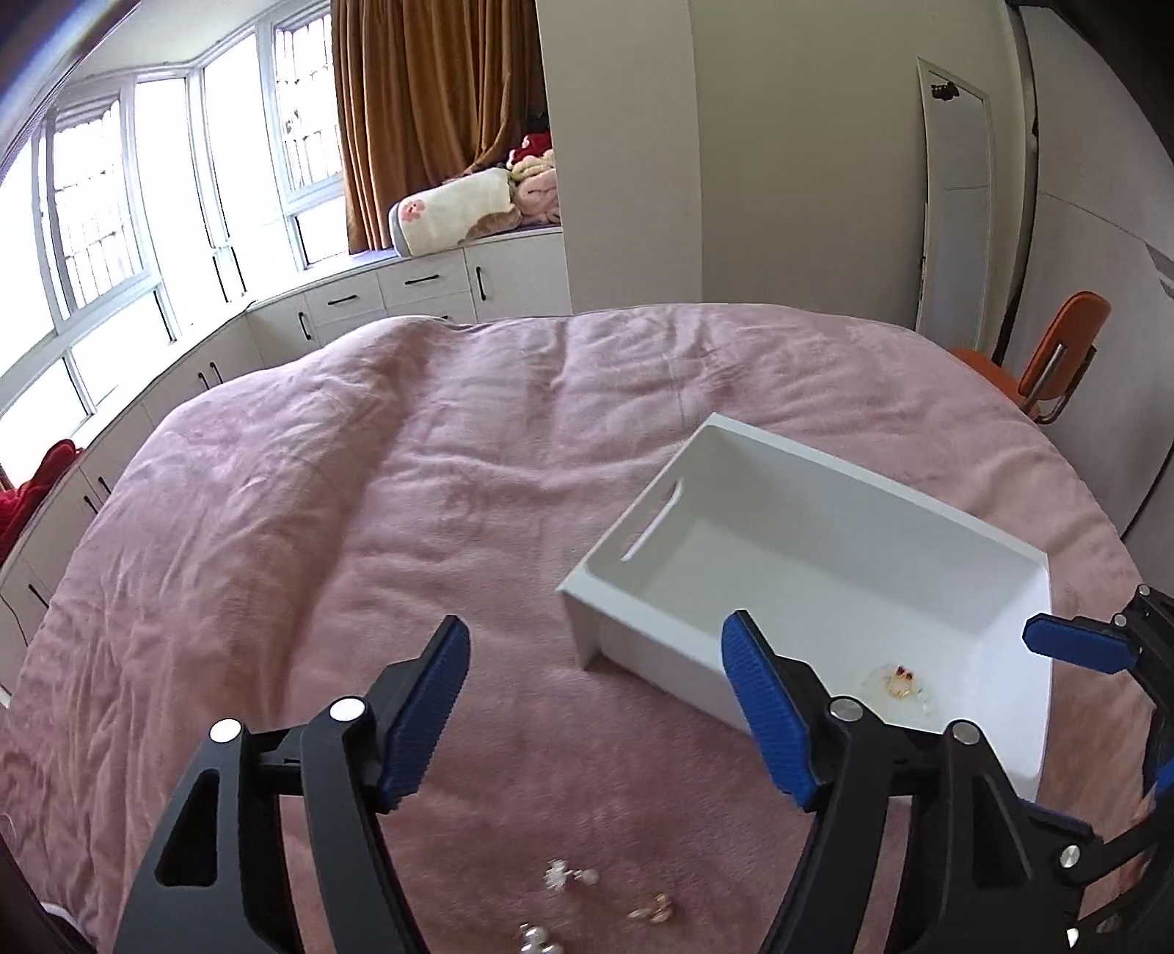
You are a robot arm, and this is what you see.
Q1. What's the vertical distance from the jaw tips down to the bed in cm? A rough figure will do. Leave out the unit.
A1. 16

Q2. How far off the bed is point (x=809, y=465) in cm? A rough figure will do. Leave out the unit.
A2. 10

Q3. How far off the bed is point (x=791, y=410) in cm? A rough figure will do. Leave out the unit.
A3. 2

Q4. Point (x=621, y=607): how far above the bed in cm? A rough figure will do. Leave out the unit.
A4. 9

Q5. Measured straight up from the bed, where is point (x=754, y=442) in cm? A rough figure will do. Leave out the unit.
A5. 10

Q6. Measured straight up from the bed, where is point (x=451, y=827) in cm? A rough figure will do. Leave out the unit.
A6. 0

